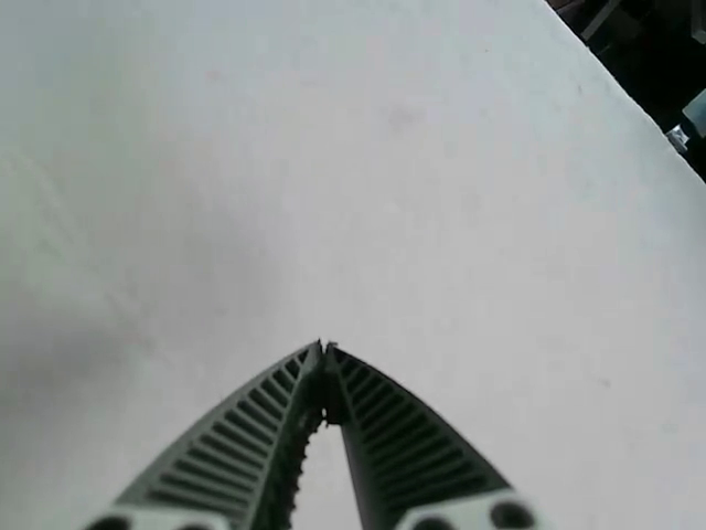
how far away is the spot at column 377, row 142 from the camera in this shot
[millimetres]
Its depth is about 226 mm.
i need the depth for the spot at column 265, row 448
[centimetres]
It's roughly 9.3 cm from the lens.
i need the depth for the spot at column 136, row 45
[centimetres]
About 19.9 cm from the camera.
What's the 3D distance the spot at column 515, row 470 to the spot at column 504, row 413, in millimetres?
It's about 21 mm.
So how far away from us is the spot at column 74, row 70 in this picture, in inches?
Estimated at 7.3 in.
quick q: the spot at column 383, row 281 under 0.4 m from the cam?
yes
